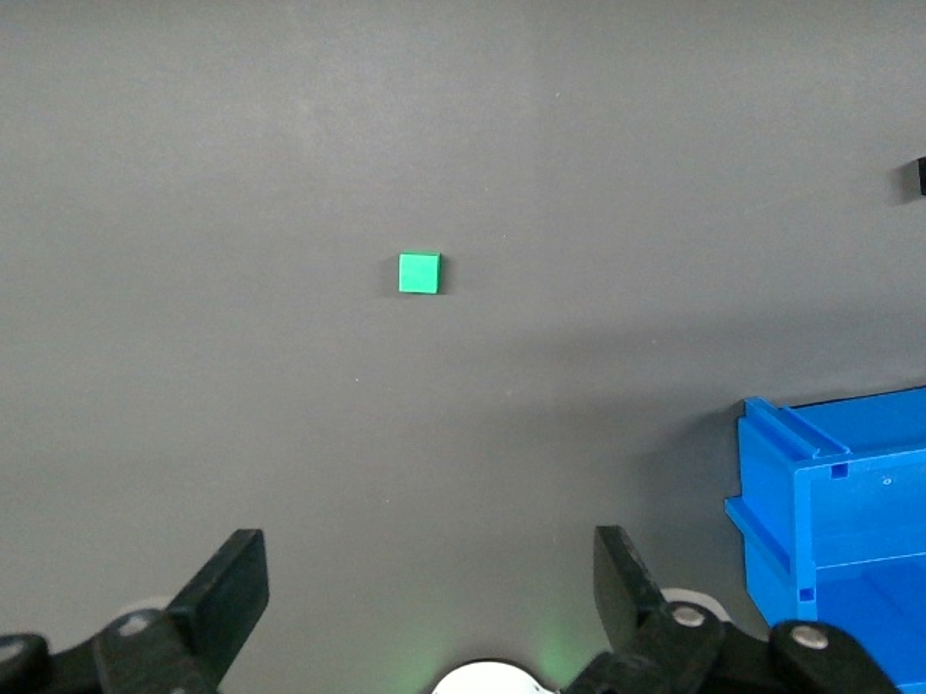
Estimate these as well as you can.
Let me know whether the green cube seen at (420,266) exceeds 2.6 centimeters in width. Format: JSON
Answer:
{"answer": true}
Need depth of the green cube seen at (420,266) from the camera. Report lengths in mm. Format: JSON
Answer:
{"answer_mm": 539}
